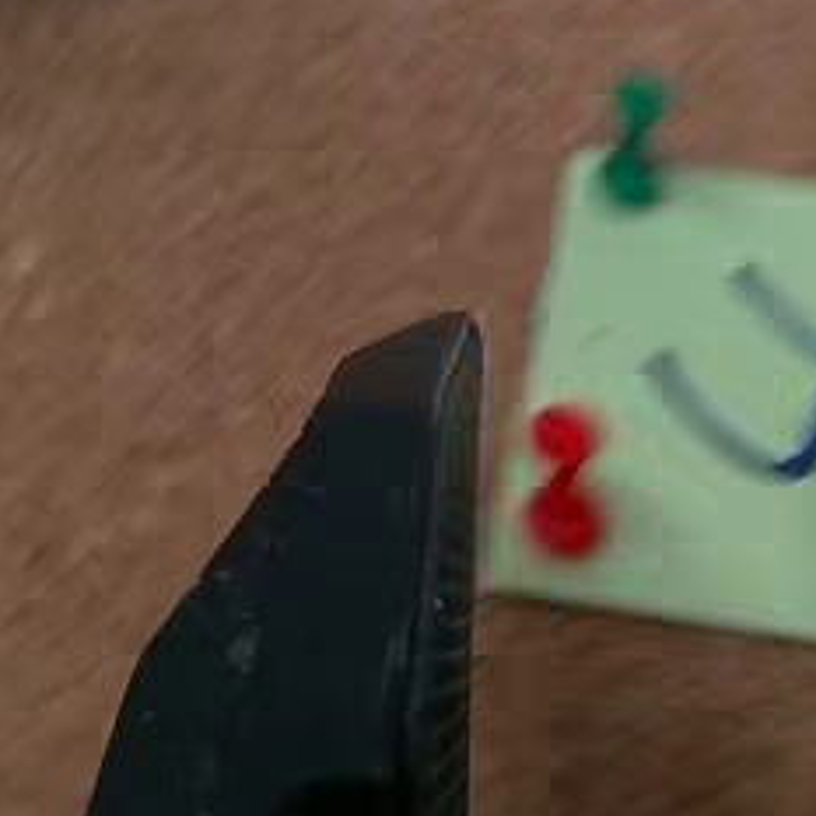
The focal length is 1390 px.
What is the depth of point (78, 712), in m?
0.115
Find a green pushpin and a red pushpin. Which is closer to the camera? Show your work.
Green pushpin: pixel (632, 169), depth ≈ 14.9 cm
Red pushpin: pixel (562, 513), depth ≈ 12.6 cm
Comparison: 12.6 < 14.9
Answer: red pushpin
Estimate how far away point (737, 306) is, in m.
0.143
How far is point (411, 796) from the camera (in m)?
0.061
